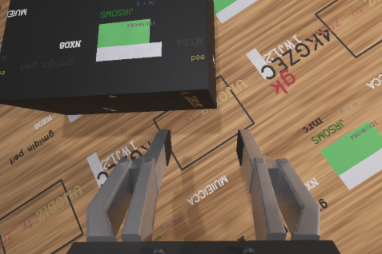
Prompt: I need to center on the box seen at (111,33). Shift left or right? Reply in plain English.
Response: Left, that's it.

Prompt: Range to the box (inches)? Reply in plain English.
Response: Its depth is about 7 inches.

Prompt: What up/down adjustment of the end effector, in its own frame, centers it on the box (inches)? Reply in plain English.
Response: Around 3 inches up, I think.

